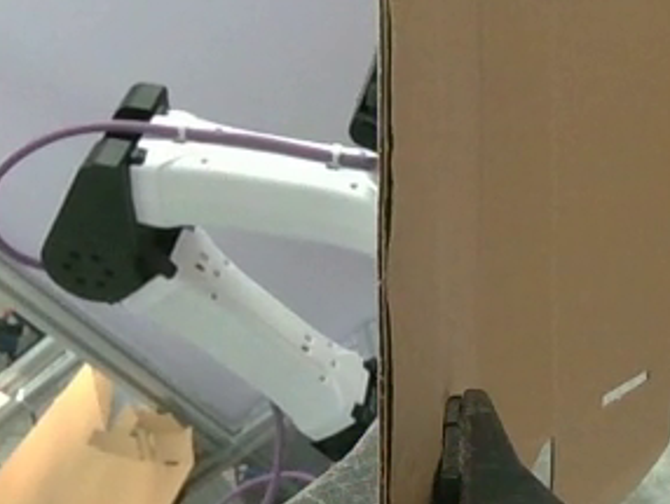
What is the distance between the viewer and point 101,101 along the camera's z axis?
903 millimetres

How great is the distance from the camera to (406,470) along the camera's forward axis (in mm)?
100

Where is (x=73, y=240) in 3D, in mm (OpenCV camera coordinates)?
(-163, -7, 621)

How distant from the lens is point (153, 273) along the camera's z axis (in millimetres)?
626

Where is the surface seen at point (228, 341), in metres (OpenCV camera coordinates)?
(-0.073, 0.064, 0.671)

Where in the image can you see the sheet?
(525, 83)

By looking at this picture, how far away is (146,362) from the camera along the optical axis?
42.26 inches

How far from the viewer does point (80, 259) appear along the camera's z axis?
0.630 metres

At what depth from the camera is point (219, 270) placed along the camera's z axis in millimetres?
658

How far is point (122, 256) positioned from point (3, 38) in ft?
1.134

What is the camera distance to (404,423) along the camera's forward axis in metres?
0.101

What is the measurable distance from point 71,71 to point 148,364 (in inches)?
13.67

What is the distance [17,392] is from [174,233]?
109.1 centimetres

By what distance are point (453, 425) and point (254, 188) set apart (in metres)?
0.468

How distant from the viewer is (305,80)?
91.0 cm
